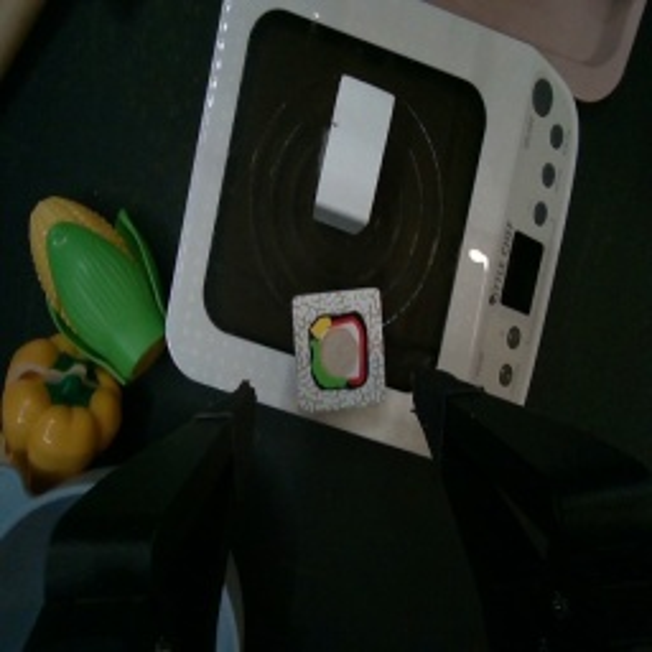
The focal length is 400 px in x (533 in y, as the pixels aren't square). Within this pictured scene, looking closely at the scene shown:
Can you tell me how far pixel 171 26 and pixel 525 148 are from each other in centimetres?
17.8

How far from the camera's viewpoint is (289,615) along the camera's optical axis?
0.22 metres

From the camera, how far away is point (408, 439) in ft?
0.62

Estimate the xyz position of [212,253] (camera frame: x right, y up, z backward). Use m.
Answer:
(-0.053, 0.026, -0.184)

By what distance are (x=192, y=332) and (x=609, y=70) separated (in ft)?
0.74

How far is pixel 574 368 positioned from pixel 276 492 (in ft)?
0.55

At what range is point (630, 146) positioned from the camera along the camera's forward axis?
0.20 meters

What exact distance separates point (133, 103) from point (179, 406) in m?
0.12

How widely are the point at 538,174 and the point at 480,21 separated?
0.07m

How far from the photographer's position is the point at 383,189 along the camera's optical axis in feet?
0.62

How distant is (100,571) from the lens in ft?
0.23

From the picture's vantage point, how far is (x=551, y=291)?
0.682 feet

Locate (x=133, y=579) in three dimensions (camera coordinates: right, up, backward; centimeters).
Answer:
(-3.4, -3.3, -6.9)

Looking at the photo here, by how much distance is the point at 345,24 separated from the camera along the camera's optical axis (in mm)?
182

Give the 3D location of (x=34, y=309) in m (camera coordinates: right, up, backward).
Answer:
(-0.149, 0.008, -0.201)

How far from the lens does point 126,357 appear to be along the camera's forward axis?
6.96 inches

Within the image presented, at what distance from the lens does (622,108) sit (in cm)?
20.2

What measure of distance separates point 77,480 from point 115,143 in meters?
0.12
